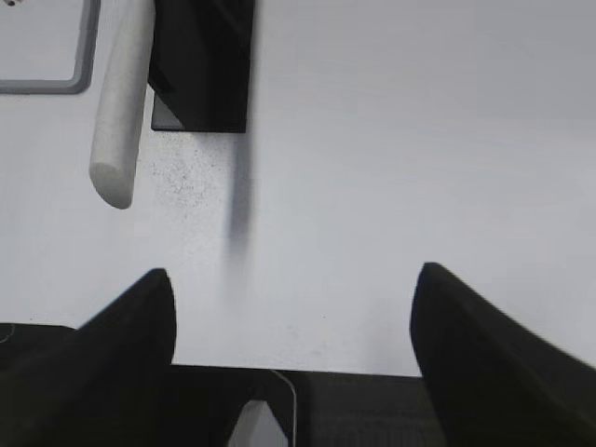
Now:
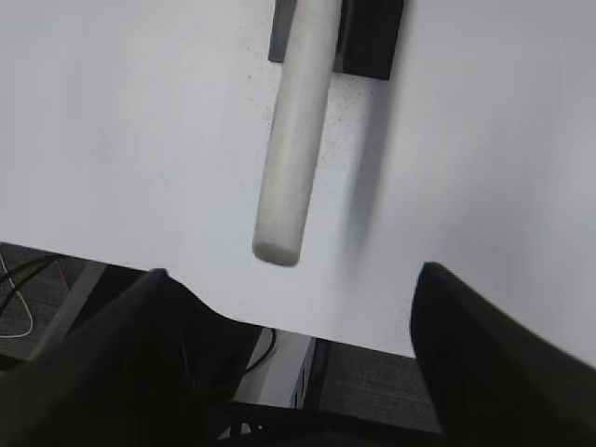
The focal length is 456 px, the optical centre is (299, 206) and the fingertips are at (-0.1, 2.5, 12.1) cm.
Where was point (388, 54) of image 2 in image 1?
[242, 113]
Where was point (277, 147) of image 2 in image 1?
[103, 96]
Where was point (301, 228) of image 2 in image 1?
[124, 151]
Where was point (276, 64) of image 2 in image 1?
[157, 131]
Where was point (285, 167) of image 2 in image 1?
[108, 104]
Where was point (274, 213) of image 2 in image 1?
[100, 141]
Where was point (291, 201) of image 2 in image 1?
[113, 129]
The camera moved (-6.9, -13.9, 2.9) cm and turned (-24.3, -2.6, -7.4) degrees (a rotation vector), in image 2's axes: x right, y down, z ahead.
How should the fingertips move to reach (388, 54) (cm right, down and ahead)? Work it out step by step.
In image 1: (242, 113)
Lens distortion: small
Corrected for the turn = (242, 113) rotated by (24.3, 2.6, 7.4) degrees = (283, -129)
Disparity in y = -129 - 54 = -183 px
Pixels from centre = -129 - 206 = -335 px
Depth = (focal length * move down - pixels from centre * move ahead) / disparity = (456 * (-13.9) - (-335) * 2.9) / (-183) = (-6338.4 - (-971.5)) / (-183) = -5366.9 / (-183) = 29.3 cm
Right of the camera = (x - centre x) * depth / focal length = (388 - 299) * 29.3 / 456 = 5.7 cm
Down from the camera = (y - centre y) * depth / focal length = (54 - 206) * 29.3 / 456 = -9.8 cm
From the fingertips = (right, down, depth) - fingertips = (5.7, -9.8, 29.3) - (-0.1, 2.5, 12.1) = (5.8, -12.3, 17.2) cm
Between the fingers? no
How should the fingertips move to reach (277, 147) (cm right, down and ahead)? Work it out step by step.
In image 1: (103, 96)
Lens distortion: small
Corrected for the turn = (103, 96) rotated by (24.3, 2.6, 7.4) degrees = (117, -175)
Disparity in y = -175 - 147 = -322 px
Pixels from centre = -175 - 206 = -381 px
Depth = (focal length * move down - pixels from centre * move ahead) / disparity = (456 * (-13.9) - (-381) * 2.9) / (-322) = (-6338.4 - (-1104.9)) / (-322) = -5233.5 / (-322) = 16.3 cm
Right of the camera = (x - centre x) * depth / focal length = (277 - 299) * 16.3 / 456 = -0.8 cm
Down from the camera = (y - centre y) * depth / focal length = (147 - 206) * 16.3 / 456 = -2.1 cm
From the fingertips = (right, down, depth) - fingertips = (-0.8, -2.1, 16.3) - (-0.1, 2.5, 12.1) = (-0.7, -4.6, 4.2) cm
Between the fingers? no
